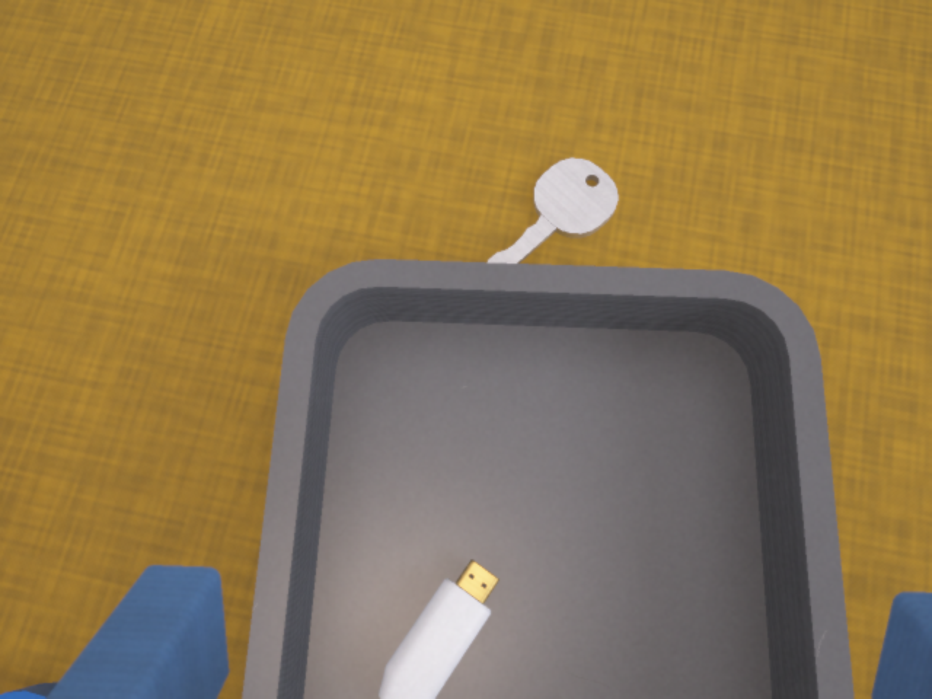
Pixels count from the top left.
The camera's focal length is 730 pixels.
> The gripper should point straight at the key. How far must it move in each in-plane direction? Give it in cm.
Right: 1.3 centimetres / up: 4.2 centimetres
> The gripper should point straight at the plug. How far must it move in each in-plane direction? Give it in cm.
Left: 1.9 centimetres / down: 4.8 centimetres
> The gripper should point straight at the spot at (433, 91). How far must it move in each in-plane direction? Give it in cm.
Left: 2.6 centimetres / up: 7.4 centimetres
> The gripper should point straight at the spot at (832, 143). How far must it move in each in-plane direction? Give it in cm.
Right: 9.3 centimetres / up: 5.9 centimetres
> The gripper should point straight at the spot at (131, 24). How far must it move in each in-plane direction? Give it in cm.
Left: 12.2 centimetres / up: 9.5 centimetres
